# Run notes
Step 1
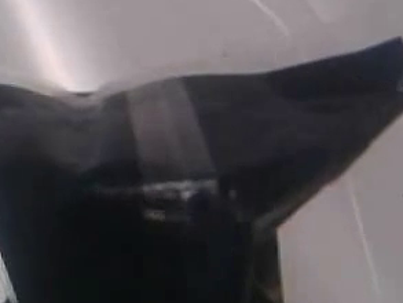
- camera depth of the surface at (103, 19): 457 millimetres
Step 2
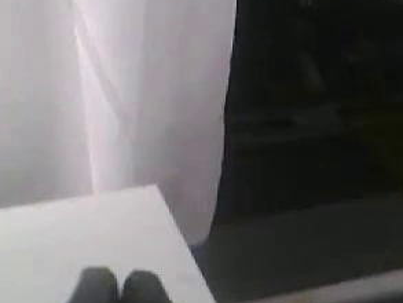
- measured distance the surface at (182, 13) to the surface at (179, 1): 16 millimetres
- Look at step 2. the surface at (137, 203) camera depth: 815 millimetres
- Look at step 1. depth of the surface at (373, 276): 461 millimetres
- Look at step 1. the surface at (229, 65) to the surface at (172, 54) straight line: 39 millimetres
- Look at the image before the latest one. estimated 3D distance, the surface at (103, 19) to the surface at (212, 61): 80 millimetres
